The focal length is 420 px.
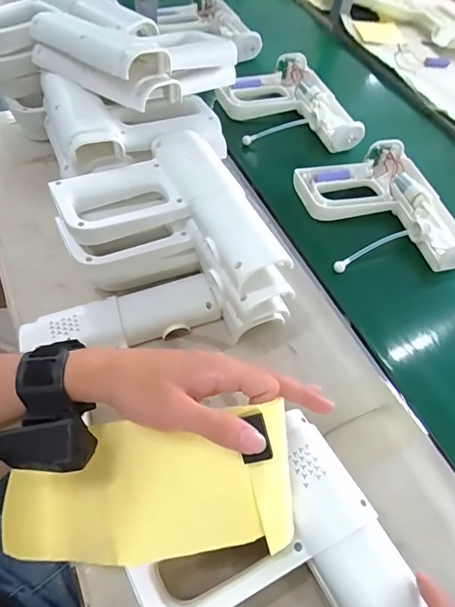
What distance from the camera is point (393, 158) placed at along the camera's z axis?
0.637 metres

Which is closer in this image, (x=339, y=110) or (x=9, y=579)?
(x=9, y=579)

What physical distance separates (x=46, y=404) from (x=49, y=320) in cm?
15.4

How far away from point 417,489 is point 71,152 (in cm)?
48.4

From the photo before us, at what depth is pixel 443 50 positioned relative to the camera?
2.811ft

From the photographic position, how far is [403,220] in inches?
23.31

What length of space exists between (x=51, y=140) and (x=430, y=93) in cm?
67.7

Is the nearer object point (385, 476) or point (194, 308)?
point (385, 476)

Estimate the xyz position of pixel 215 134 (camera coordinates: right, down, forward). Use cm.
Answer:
(-1.4, -20.5, 50.9)

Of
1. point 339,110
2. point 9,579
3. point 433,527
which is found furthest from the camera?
point 339,110

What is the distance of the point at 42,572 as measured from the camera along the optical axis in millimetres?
468

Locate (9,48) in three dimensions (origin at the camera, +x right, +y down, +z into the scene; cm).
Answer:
(-28.2, -33.0, 54.3)

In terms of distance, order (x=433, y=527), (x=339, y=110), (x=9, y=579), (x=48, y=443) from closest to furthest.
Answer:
1. (x=48, y=443)
2. (x=433, y=527)
3. (x=9, y=579)
4. (x=339, y=110)

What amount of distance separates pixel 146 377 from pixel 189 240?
0.205 m

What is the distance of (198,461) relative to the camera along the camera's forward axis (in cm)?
30.6

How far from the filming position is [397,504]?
1.263ft

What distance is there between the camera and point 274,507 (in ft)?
0.981

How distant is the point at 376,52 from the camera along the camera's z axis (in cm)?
84.4

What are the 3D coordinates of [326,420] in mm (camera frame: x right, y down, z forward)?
(99, 117, 421)

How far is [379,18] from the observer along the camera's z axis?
92.2 cm

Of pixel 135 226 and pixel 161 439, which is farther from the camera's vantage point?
pixel 135 226

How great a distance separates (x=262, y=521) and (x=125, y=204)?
0.339m

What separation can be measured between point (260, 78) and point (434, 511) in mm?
689
